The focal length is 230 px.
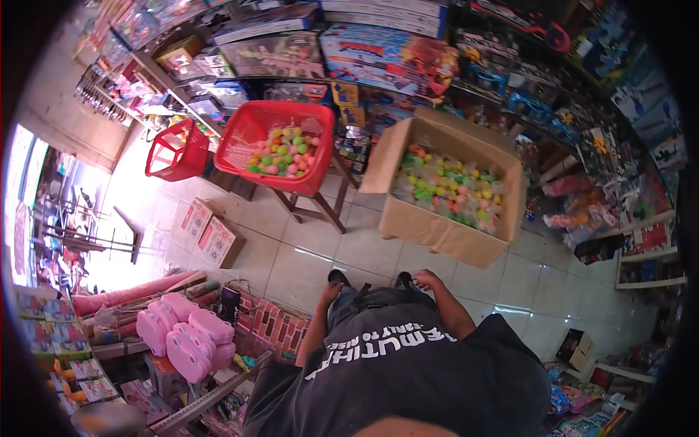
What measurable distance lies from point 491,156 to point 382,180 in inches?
16.19

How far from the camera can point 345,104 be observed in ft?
2.801

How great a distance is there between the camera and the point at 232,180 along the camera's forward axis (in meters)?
1.298

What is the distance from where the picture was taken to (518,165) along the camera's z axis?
1.846ft

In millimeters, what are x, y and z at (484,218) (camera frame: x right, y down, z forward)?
(438, -2, 642)

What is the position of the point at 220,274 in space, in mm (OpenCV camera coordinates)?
(-1050, 441, 1558)

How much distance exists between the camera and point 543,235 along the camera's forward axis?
1.282 meters

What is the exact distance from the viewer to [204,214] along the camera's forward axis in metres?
1.429

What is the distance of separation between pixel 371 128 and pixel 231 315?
160.8cm

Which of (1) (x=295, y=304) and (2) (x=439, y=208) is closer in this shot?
(2) (x=439, y=208)

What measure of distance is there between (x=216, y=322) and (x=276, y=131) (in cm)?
91.8

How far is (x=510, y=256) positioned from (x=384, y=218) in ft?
4.200

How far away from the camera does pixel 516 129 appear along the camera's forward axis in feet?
2.847

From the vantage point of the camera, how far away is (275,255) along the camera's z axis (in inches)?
59.41

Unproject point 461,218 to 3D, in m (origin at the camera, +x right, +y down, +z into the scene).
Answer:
(0.367, -0.003, 0.681)

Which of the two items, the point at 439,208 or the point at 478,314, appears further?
the point at 478,314

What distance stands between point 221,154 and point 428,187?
2.406 feet

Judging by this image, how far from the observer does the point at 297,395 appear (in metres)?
0.208

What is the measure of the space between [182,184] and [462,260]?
2.338m

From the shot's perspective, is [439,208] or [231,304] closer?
[439,208]

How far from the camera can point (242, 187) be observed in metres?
1.431
